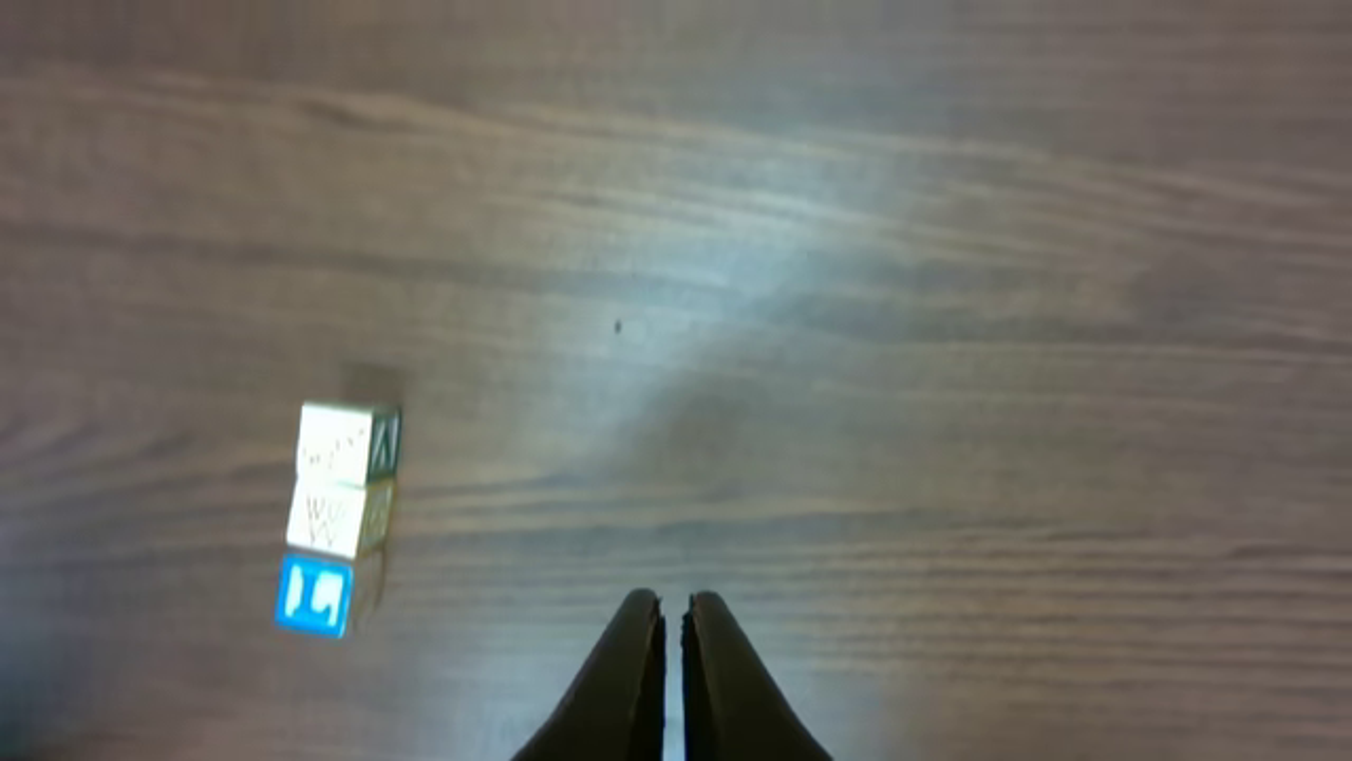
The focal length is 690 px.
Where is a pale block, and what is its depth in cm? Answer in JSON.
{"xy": [349, 434], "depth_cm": 28.3}
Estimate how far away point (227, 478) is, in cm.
31.7
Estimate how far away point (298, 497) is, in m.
0.285
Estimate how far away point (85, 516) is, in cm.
32.1
